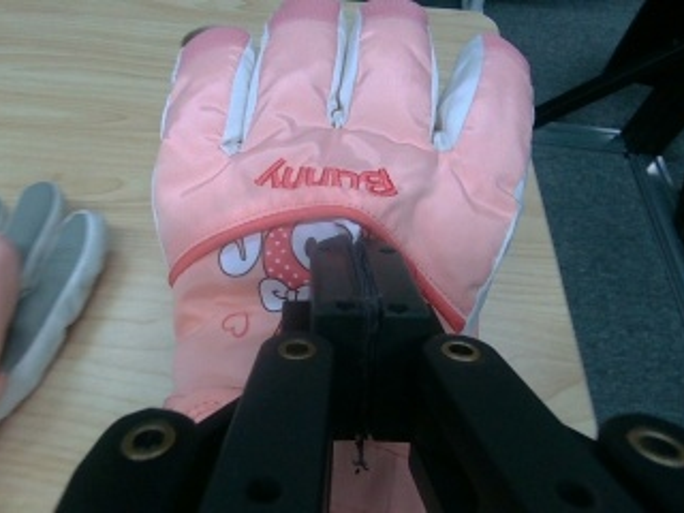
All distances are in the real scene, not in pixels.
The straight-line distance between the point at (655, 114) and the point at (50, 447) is one hundred thirty-seven centimetres.
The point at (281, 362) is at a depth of seven centimetres.
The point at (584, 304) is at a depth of ninety-nine centimetres.
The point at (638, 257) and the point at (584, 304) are twenty centimetres apart.
